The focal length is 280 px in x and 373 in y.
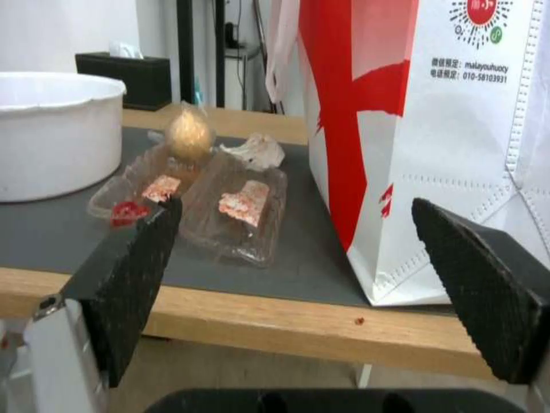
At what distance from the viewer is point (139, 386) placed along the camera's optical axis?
3.636 ft

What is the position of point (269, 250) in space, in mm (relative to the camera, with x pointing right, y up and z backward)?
(-7, -40, -321)

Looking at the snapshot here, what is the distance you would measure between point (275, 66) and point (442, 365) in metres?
0.277

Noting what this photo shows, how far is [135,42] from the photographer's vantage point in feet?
2.684

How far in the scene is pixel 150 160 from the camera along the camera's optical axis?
17.33 inches

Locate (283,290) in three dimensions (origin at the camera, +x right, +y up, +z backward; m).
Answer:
(0.008, -0.066, -0.282)

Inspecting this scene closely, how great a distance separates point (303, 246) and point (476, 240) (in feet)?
0.833

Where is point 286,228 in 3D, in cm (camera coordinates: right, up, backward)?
(1.4, -2.5, -36.7)

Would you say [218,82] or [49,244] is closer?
[49,244]

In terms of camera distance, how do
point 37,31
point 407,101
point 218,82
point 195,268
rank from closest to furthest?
point 407,101
point 195,268
point 37,31
point 218,82

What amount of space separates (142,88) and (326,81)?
622mm

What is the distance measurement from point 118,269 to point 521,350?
11.0 centimetres

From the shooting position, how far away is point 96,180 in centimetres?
39.6

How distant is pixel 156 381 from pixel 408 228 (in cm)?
119.0

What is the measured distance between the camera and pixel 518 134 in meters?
0.232

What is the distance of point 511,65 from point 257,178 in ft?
1.083

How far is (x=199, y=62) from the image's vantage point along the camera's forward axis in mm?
1399

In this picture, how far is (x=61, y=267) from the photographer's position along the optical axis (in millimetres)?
274

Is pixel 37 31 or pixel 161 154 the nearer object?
pixel 161 154

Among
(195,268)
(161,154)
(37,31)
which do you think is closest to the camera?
(195,268)

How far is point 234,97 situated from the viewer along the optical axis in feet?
6.316

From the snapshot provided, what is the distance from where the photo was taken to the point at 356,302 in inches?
11.12

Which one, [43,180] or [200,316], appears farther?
[43,180]
